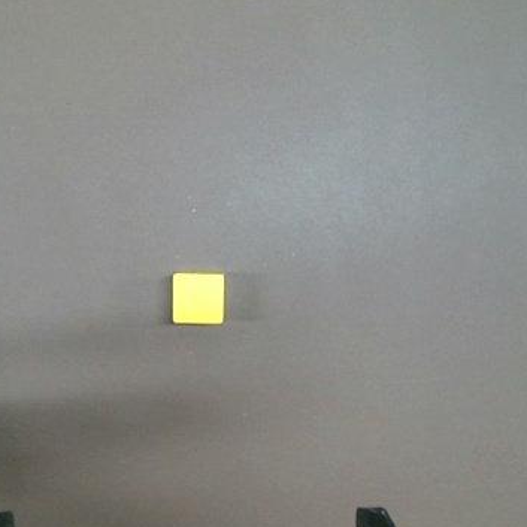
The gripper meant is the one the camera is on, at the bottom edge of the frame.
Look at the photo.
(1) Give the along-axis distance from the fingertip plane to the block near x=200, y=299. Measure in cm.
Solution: Approximately 40.5 centimetres.
